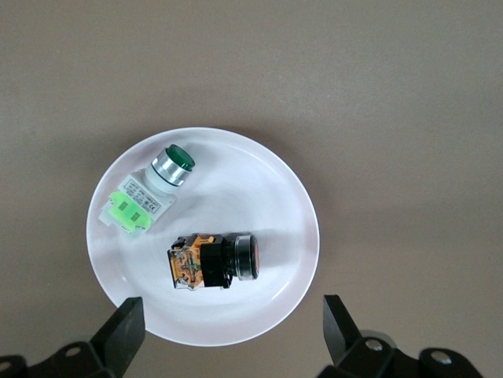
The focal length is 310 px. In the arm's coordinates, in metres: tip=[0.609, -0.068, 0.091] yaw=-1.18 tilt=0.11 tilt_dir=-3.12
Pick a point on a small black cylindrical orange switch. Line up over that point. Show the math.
Small black cylindrical orange switch: at (211, 264)
Spot straight below the gripper: (241, 249)
Error right in the picture ~ -0.023 m
Error up in the picture ~ -0.010 m
Picture right, in the arm's axes = (cos(yaw), sin(yaw)) = (cos(-1.18), sin(-1.18)) = (0.381, -0.925)
Picture up, in the arm's axes = (-sin(yaw), cos(yaw)) = (0.925, 0.381)
Move = error right * picture right + error up * picture up = -0.023 * (0.381, -0.925) + (-0.010) * (0.925, 0.381) = (-0.018, 0.017) m
Goal = tip + move = (0.609, -0.068) + (-0.018, 0.017) = (0.591, -0.051) m
Length of the move = sqrt((-0.018)**2 + 0.017**2) = 0.025 m
Lined up to begin with (within 0.02 m)? 0.025 >= 0.02, so no
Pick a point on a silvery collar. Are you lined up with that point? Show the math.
Silvery collar: at (170, 168)
Spot straight below the gripper: (241, 249)
Error right in the picture ~ -0.050 m
Error up in the picture ~ 0.063 m
Picture right, in the arm's axes = (cos(yaw), sin(yaw)) = (cos(-1.18), sin(-1.18)) = (0.381, -0.925)
Picture up, in the arm's axes = (-sin(yaw), cos(yaw)) = (0.925, 0.381)
Move = error right * picture right + error up * picture up = -0.050 * (0.381, -0.925) + 0.063 * (0.925, 0.381) = (0.039, 0.070) m
Goal = tip + move = (0.609, -0.068) + (0.039, 0.070) = (0.648, 0.002) m
Length of the move = sqrt(0.039**2 + 0.070**2) = 0.080 m
Lined up (within 0.02 m)? 0.080 >= 0.02, so no
